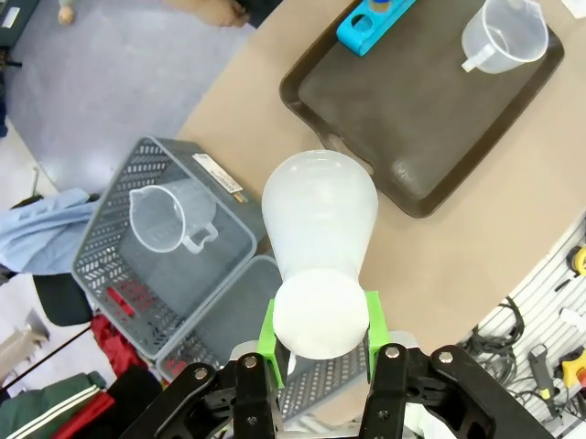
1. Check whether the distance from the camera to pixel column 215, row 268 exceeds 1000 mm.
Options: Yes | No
No
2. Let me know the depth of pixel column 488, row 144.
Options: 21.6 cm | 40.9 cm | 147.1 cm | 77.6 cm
40.9 cm
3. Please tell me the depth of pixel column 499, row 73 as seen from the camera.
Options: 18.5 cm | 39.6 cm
39.6 cm
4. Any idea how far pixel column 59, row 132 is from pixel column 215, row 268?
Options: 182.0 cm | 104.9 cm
182.0 cm
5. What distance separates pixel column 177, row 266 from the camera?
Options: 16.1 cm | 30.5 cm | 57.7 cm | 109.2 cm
57.7 cm
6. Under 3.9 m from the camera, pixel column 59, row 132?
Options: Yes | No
Yes
